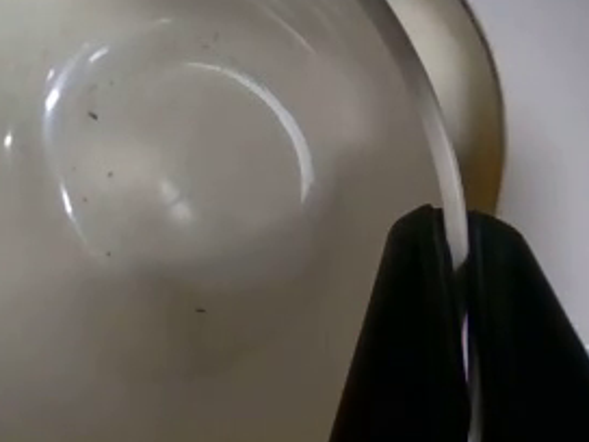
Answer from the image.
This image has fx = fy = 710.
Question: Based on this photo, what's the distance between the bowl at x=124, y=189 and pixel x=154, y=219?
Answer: 1.1cm

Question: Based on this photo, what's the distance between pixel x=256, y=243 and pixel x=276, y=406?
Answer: 4.1cm

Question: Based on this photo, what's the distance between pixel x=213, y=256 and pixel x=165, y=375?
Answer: 3.3cm

